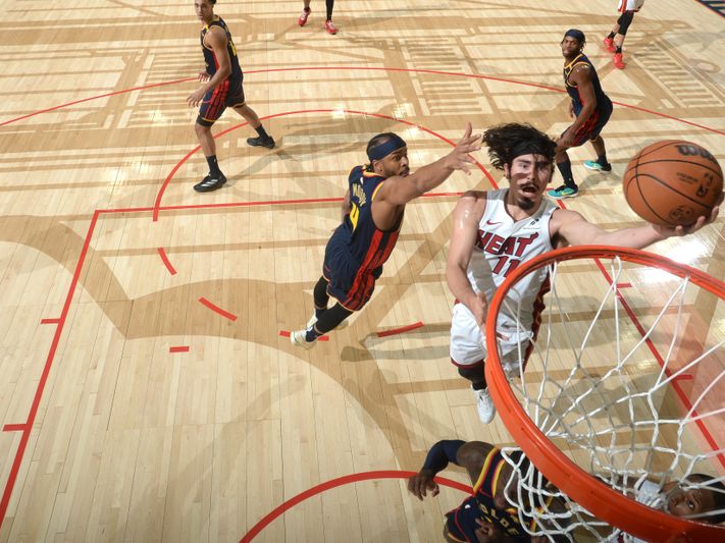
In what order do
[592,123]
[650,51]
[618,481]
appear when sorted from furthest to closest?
1. [650,51]
2. [592,123]
3. [618,481]

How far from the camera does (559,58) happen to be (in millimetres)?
7412

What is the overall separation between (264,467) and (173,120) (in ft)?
14.0

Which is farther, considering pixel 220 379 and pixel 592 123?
pixel 592 123

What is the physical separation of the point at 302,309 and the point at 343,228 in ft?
3.32

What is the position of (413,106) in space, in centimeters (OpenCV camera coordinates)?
(58, -189, 639)

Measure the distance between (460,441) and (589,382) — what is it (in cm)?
155

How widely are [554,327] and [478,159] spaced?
86.5 inches

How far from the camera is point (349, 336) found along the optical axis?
12.8 feet

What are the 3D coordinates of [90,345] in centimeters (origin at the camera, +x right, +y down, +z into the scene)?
(-185, 50, 374)

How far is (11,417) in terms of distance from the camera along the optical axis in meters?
3.33

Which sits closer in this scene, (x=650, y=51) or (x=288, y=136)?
(x=288, y=136)

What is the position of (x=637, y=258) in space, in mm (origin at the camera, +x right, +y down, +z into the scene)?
(1092, -53, 2239)

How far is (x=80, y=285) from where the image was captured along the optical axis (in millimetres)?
4147

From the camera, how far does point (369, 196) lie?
291cm

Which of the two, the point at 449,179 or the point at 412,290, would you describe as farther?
the point at 449,179

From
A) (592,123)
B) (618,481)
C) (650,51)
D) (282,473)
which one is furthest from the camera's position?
(650,51)

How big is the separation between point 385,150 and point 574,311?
6.78 feet

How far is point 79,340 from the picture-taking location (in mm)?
3770

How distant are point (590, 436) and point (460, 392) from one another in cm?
105

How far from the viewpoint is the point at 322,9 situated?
8785 millimetres

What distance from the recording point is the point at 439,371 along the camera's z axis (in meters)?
3.72

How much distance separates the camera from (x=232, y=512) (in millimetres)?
2967
